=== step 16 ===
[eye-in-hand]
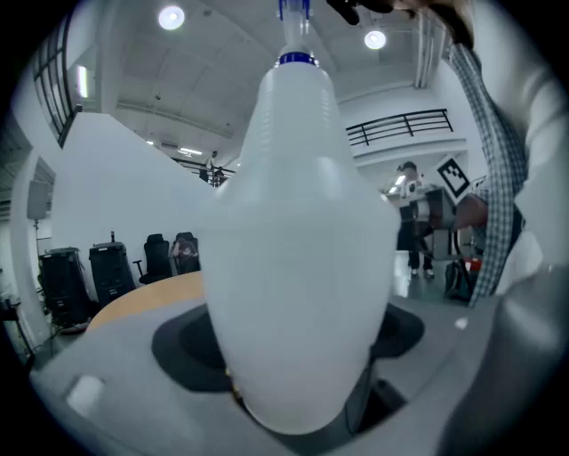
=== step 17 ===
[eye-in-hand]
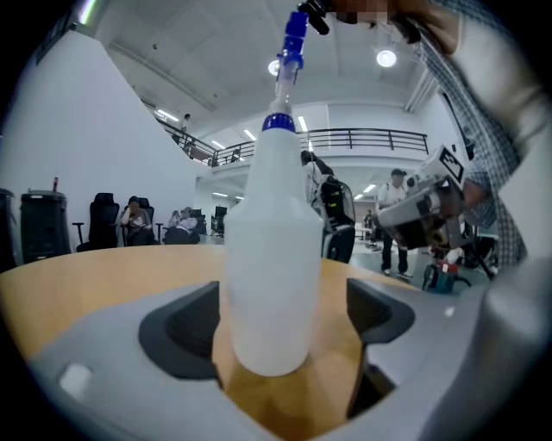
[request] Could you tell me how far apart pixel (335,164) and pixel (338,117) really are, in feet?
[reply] 5.4 feet
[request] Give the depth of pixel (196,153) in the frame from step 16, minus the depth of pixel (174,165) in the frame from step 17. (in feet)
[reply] 9.6 feet
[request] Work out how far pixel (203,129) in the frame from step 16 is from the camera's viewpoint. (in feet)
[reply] 13.1 feet
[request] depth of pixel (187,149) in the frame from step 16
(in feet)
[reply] 14.6 feet
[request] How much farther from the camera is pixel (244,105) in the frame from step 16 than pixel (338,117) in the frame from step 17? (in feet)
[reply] 1.7 feet
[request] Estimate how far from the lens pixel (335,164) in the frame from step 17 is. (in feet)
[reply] 9.7 feet
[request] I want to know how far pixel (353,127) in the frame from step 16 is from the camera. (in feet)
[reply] 8.9 feet
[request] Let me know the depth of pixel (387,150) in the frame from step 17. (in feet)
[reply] 7.7 feet
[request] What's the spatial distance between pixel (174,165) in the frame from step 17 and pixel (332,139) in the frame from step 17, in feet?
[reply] 12.5 feet
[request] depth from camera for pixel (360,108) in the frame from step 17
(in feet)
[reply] 8.8 feet
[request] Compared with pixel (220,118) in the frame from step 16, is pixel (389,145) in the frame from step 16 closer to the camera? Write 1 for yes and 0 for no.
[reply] 1
